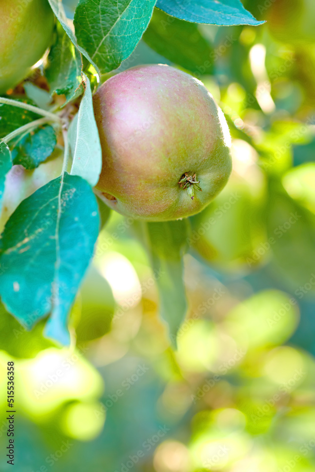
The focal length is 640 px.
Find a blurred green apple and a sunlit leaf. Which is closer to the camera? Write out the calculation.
Blurred green apple: at (232, 226), depth ≈ 44.0 cm
Sunlit leaf: at (86, 141), depth ≈ 25.4 cm
Compare the depths: 25.4 < 44.0
Answer: sunlit leaf
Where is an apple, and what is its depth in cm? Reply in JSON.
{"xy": [160, 143], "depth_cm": 26.5}
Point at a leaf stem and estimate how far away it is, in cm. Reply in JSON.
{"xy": [65, 151], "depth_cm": 28.6}
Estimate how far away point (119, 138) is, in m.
0.266
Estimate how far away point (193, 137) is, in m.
0.268
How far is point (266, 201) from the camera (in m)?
0.451
